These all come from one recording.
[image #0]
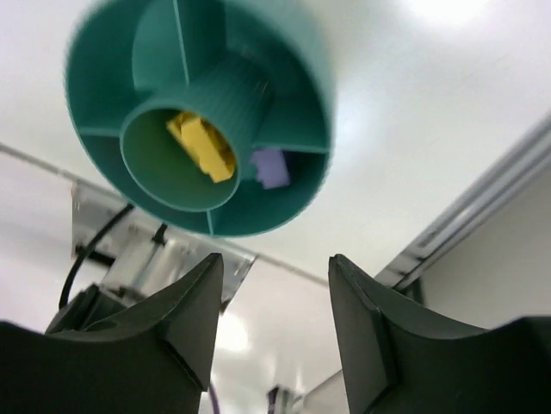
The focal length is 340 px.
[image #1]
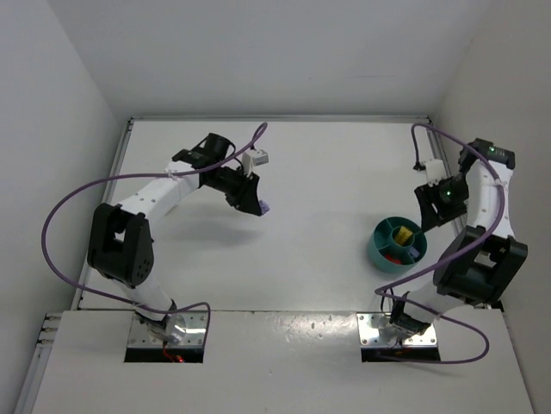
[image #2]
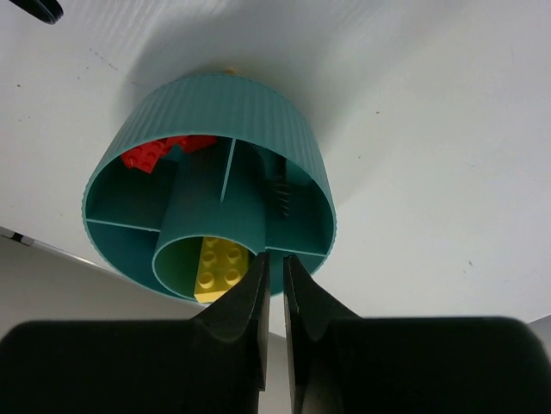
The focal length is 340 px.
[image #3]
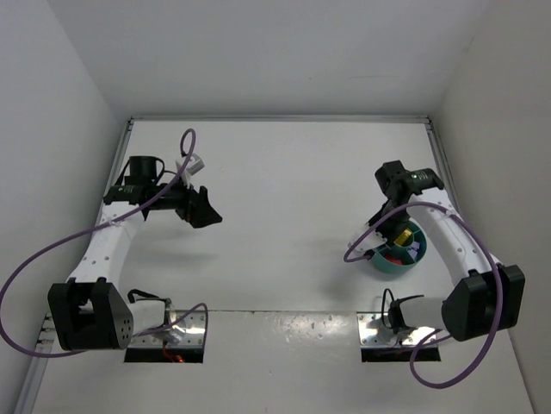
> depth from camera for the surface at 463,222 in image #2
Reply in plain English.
34.6 centimeters or so.
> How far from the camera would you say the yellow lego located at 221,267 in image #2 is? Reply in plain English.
Roughly 20.4 centimeters from the viewpoint.
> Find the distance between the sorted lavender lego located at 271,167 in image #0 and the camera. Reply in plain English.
Close to 23.1 centimeters.
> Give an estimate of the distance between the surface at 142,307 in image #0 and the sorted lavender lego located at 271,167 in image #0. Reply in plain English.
About 15.6 centimeters, straight-line.
